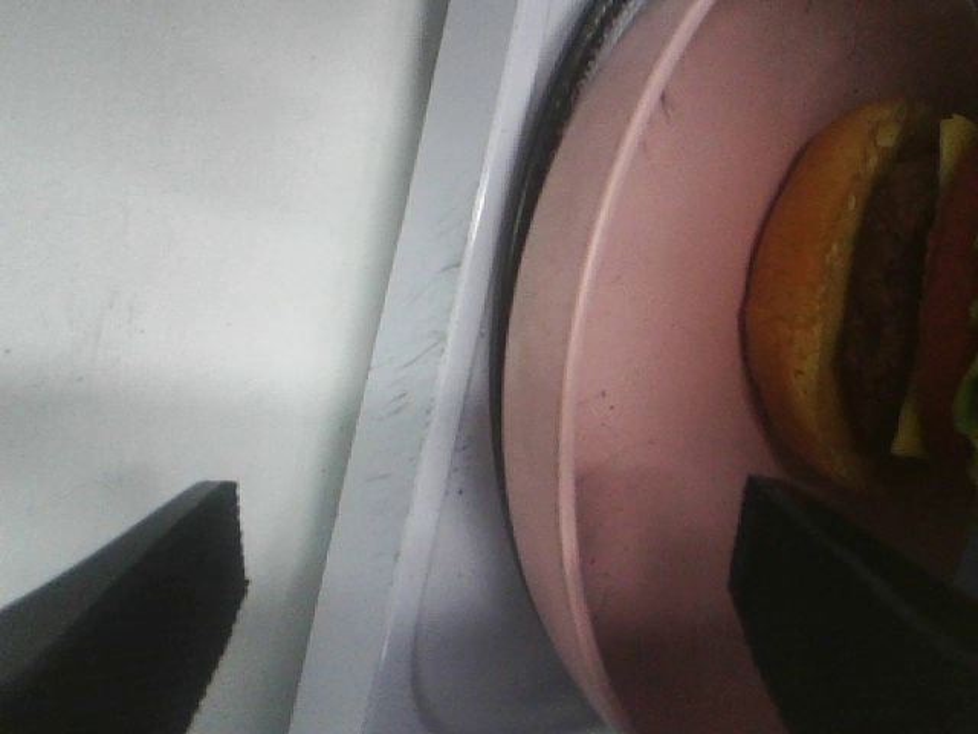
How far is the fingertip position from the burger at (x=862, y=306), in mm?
113 millimeters
